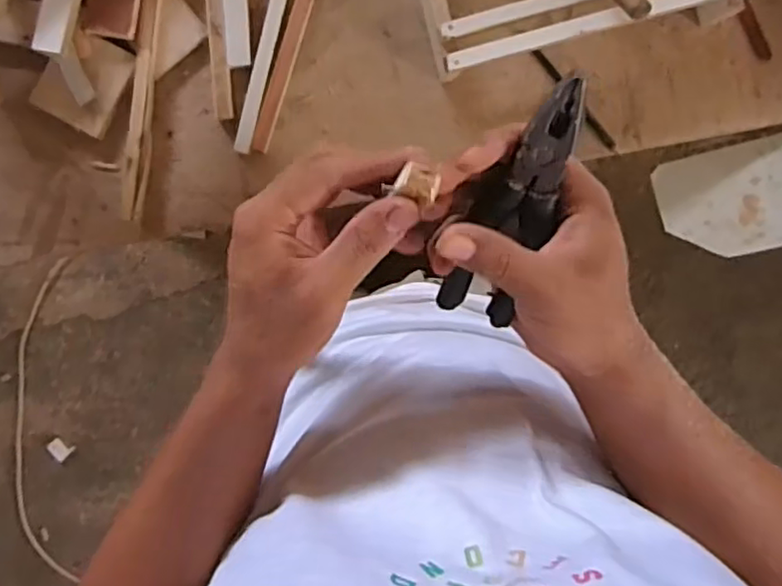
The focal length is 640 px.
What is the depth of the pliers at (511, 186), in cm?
33.4
